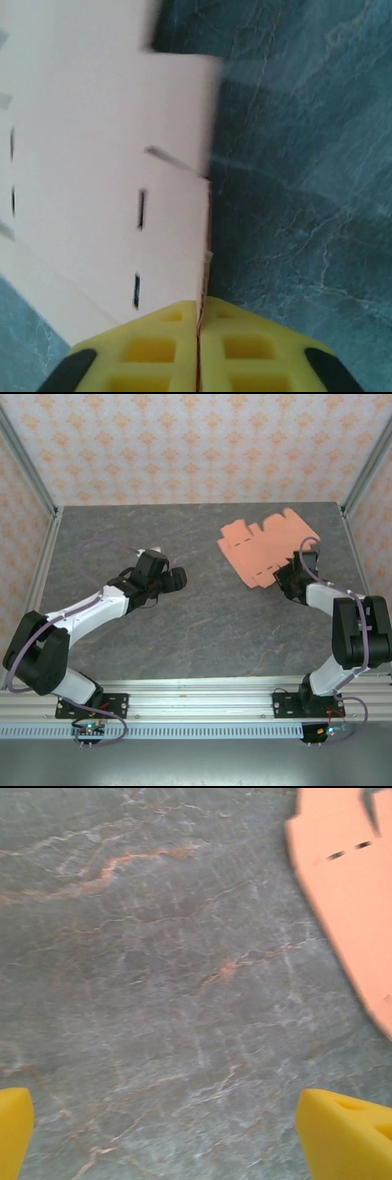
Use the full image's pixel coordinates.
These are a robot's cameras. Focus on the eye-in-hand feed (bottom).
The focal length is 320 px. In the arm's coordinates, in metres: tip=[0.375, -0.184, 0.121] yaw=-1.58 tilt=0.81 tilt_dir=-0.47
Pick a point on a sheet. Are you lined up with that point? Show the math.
Sheet: pixel (368, 911)
Where the gripper would land if lowered vertically: (89, 1085)
Offset right in the image ≈ 0.267 m
Offset up in the image ≈ 0.157 m
Image right, in the arm's axes = (cos(yaw), sin(yaw)) = (cos(-1.58), sin(-1.58)) = (-0.009, -1.000)
Image up, in the arm's axes = (-sin(yaw), cos(yaw)) = (1.000, -0.009)
Move = offset right × image right + offset up × image up = 0.267 × (-0.009, -1.000) + 0.157 × (1.000, -0.009) = (0.155, -0.268) m
Target = tip + move = (0.375, -0.184) + (0.155, -0.268) = (0.530, -0.452) m
Distance to move = √(0.155² + (-0.268)²) = 0.310 m
Lined up (within 0.02 m)? 0.310 ≥ 0.02, so no
